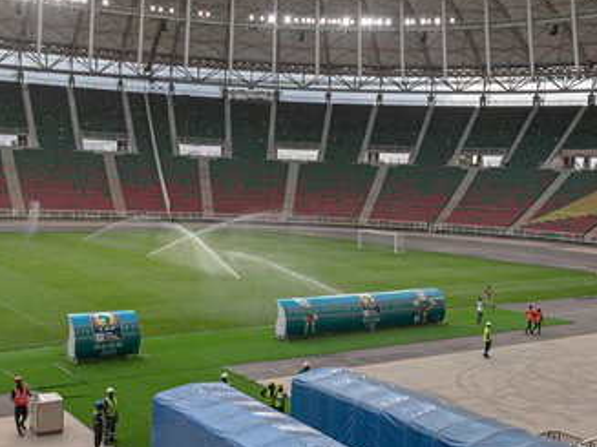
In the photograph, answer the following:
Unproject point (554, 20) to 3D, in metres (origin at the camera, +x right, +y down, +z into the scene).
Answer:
(22.77, -18.01, 66.08)

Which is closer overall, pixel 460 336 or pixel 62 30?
pixel 460 336

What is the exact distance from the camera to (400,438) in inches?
617

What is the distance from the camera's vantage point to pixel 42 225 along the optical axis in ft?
228

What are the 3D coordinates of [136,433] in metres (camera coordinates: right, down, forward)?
(-3.91, 5.10, 18.51)

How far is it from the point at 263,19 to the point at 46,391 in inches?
2432

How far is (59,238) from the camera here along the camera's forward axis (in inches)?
2392

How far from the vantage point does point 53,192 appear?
7553cm

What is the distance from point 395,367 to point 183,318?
1065 centimetres

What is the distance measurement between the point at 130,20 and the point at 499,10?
37.2 meters

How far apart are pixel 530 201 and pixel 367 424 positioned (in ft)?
209

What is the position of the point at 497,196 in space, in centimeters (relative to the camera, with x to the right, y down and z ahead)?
(2101, -287, 7820)

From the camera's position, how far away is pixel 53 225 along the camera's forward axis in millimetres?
70244

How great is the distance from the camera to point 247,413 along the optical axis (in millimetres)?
15337

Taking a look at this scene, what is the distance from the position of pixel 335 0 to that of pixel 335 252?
98.3ft

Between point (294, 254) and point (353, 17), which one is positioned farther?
point (353, 17)

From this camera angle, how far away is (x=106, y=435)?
17.7 metres

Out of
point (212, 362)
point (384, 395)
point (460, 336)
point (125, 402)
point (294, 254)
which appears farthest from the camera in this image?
point (294, 254)

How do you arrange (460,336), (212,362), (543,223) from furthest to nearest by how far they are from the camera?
1. (543,223)
2. (460,336)
3. (212,362)

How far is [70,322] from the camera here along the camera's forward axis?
24.9 metres

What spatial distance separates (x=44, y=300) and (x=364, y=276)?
1856 cm

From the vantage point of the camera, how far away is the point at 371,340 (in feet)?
97.2

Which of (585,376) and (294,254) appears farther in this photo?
(294,254)
